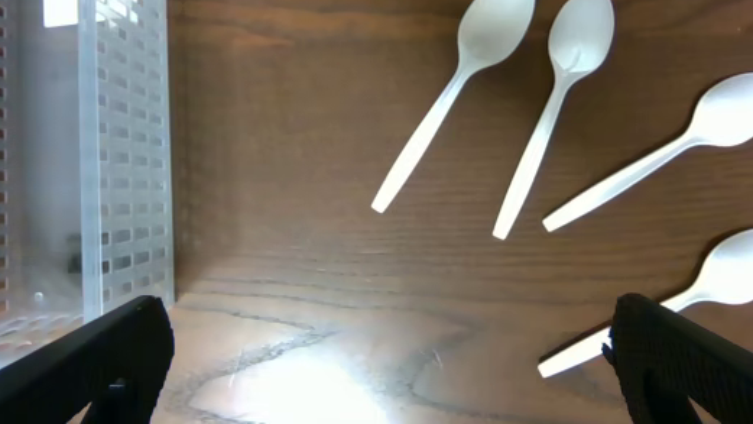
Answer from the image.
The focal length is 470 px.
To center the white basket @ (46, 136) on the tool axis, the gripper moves 8.6in left and 1.5in down.
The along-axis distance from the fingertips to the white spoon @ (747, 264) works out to 6.0in.
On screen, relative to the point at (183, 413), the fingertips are higher.
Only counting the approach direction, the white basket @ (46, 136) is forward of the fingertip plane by 8.1in.
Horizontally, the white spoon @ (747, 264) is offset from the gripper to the right.
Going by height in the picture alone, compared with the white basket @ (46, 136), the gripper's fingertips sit lower.
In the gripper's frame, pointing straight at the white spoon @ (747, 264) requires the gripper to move down.
